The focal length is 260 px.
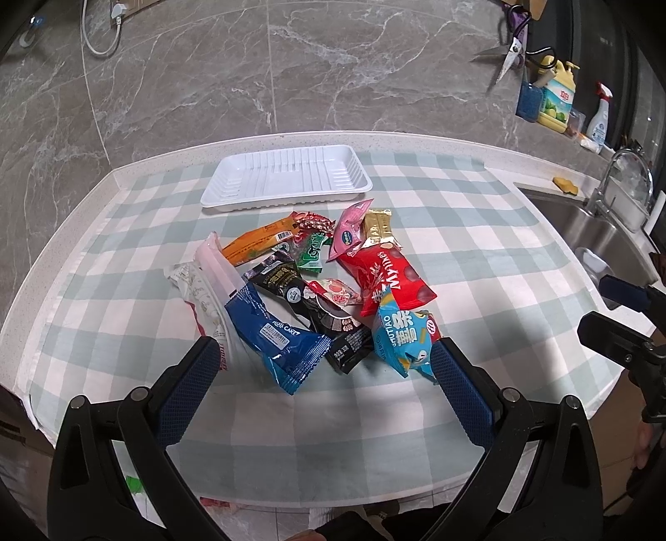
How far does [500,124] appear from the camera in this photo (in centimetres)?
48.0

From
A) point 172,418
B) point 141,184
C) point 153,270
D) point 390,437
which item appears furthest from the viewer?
point 141,184

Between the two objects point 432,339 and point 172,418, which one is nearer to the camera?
point 172,418

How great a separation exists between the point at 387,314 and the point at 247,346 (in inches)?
5.23

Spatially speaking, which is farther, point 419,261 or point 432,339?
point 419,261

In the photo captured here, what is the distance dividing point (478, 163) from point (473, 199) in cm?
21.8

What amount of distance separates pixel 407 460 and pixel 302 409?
0.332ft

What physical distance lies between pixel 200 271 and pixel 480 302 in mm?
329

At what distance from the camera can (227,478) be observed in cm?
14.8

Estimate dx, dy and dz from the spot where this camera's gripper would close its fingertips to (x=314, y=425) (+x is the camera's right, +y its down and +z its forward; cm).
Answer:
(-0.8, 9.4, 5.5)

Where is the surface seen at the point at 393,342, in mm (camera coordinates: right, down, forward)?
(51, 54, 182)

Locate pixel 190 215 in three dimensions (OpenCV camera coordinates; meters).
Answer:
(-0.226, -0.091, 0.389)

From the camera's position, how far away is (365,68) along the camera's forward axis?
0.40m

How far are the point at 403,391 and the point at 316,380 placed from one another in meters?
0.08

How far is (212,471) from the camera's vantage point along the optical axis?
151 mm

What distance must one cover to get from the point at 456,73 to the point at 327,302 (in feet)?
1.89

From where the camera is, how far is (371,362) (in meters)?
0.23

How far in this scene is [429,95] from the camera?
0.45 meters

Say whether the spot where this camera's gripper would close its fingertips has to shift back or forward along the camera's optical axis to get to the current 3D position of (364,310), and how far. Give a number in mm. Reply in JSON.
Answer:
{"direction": "forward", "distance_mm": 98}

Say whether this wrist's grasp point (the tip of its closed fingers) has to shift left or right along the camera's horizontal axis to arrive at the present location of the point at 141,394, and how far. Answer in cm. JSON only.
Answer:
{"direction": "left", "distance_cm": 5.8}

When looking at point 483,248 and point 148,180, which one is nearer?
point 483,248

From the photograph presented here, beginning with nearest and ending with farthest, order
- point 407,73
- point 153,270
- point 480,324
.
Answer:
point 480,324, point 153,270, point 407,73

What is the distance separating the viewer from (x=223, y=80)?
394 millimetres

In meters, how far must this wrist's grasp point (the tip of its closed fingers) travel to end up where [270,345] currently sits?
0.10

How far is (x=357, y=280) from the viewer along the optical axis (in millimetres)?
289

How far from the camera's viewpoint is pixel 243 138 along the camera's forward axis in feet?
1.63

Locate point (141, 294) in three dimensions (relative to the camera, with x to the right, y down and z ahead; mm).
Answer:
(-241, 33, 277)
